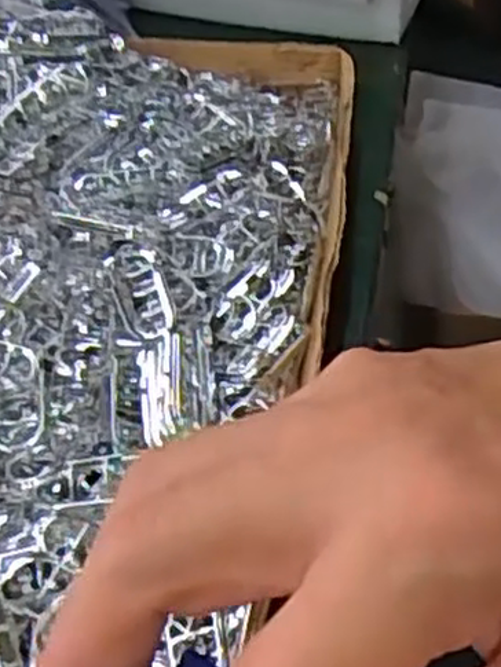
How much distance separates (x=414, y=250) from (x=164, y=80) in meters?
0.481

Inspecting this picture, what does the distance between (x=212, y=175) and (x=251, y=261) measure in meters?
0.058

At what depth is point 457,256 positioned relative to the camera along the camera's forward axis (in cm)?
93.2

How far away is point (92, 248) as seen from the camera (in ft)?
1.396

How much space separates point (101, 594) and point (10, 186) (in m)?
0.301

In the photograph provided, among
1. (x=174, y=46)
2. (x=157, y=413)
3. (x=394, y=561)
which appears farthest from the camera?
(x=174, y=46)

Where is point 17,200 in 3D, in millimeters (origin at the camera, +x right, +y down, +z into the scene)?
(-107, -62, 435)

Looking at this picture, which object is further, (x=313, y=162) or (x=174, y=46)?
(x=174, y=46)

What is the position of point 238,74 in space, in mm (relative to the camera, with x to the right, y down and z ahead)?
(-7, -164, 578)

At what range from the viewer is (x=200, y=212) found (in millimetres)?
451

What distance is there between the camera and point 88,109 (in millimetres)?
493

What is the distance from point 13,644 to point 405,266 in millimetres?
697

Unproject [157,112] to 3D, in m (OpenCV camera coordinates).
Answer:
(-0.050, -0.122, 0.506)

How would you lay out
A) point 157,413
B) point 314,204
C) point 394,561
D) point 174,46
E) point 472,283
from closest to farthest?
point 394,561, point 157,413, point 314,204, point 174,46, point 472,283

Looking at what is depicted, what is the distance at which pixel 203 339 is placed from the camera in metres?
0.409

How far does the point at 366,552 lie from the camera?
16.4 centimetres

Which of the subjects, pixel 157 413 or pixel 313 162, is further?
pixel 313 162

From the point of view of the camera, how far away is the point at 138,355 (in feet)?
1.269

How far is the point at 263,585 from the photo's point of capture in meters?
0.184

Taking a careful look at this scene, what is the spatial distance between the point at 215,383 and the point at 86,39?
0.272 metres

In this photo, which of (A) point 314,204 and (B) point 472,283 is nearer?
(A) point 314,204

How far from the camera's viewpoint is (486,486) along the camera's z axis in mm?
163

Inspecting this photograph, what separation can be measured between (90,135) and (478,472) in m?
0.362
